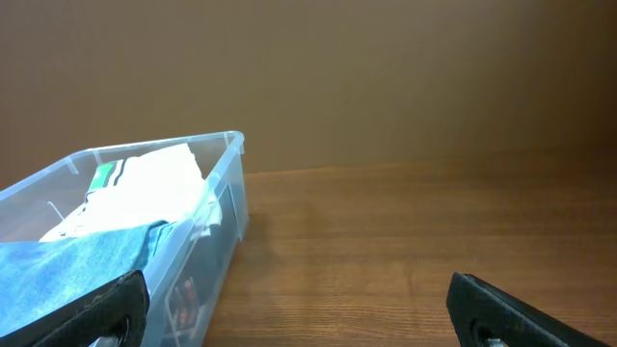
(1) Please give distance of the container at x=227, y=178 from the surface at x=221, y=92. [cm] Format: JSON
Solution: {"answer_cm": 27.8}
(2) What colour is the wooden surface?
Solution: The wooden surface is brown.
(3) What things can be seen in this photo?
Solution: A clear plastic bin with cloth items in it, a wooden table, a plain wall and two dark gripper fingers.
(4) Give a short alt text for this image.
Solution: Bin of folded fabrics on a wooden surface
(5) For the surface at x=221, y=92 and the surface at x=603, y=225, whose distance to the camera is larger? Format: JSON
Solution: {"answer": "surface at x=221, y=92"}
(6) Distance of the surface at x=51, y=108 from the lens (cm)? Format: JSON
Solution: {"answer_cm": 61.7}
